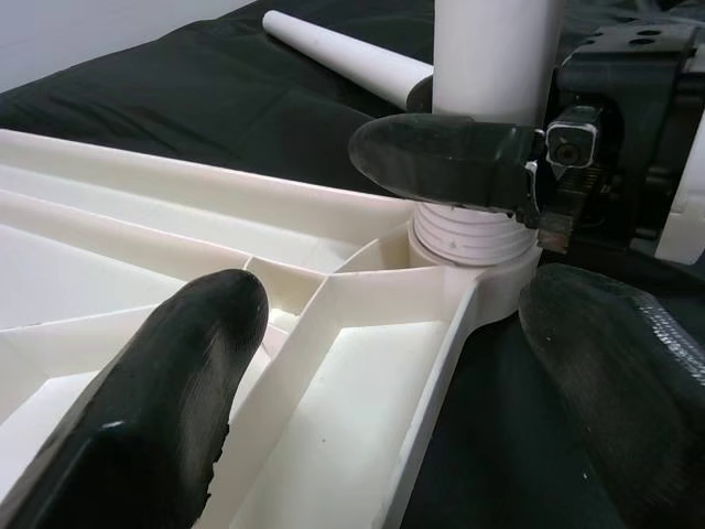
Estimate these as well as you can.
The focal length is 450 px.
depth excess of pixel (x=533, y=163) over pixel (x=562, y=308) - 48 millimeters
depth excess of pixel (x=229, y=174) over pixel (x=575, y=151) - 117 millimeters
depth excess of pixel (x=100, y=135) over pixel (x=502, y=68) - 226 millimeters
lens-to-pixel (x=658, y=152) distance - 124 millimeters
